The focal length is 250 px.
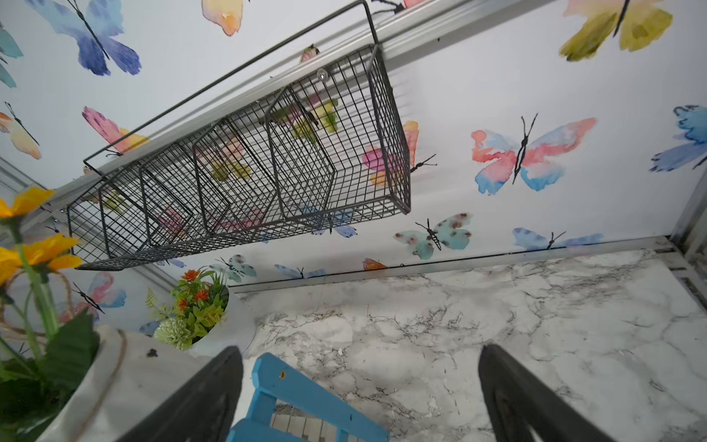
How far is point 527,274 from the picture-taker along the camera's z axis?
0.429 metres

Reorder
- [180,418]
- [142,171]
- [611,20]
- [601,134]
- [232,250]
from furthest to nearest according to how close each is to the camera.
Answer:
[232,250] → [142,171] → [601,134] → [611,20] → [180,418]

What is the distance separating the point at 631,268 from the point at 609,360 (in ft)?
0.478

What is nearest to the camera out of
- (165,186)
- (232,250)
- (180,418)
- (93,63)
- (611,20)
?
(180,418)

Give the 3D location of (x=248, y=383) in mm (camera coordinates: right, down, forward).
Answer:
(-207, 299, 493)

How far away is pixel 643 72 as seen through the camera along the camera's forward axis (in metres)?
0.270

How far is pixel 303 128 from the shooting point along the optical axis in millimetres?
374

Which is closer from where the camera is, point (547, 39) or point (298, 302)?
point (547, 39)

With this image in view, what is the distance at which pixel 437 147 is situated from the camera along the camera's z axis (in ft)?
1.208

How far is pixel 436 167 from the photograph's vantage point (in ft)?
1.284

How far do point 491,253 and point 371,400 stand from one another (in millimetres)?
334

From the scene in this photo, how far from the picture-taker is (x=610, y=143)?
325 mm

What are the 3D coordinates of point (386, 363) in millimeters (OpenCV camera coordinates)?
(57, 226, 426)

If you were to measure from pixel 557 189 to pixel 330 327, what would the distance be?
45.8 cm

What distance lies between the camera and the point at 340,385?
432 millimetres

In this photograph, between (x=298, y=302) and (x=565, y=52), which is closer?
(x=565, y=52)

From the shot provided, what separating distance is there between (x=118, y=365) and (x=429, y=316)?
41.2cm

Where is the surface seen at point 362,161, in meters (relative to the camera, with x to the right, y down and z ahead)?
(0.015, -0.087, 0.391)

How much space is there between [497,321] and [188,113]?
57.7 centimetres

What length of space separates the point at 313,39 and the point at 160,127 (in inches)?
11.91

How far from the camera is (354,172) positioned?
40.4cm

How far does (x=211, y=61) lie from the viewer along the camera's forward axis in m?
0.339

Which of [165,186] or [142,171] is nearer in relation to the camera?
[142,171]
